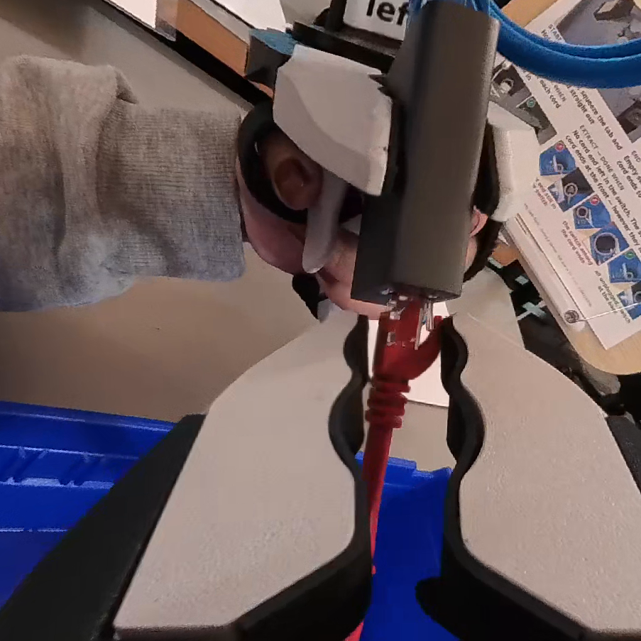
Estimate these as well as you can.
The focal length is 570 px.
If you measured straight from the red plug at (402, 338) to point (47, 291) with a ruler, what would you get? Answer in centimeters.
20 cm
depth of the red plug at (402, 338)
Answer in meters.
0.12 m
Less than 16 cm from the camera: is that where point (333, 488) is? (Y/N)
Y
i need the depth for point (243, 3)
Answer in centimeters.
62 cm
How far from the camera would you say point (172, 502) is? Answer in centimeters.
8 cm
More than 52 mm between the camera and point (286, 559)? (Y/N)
Y
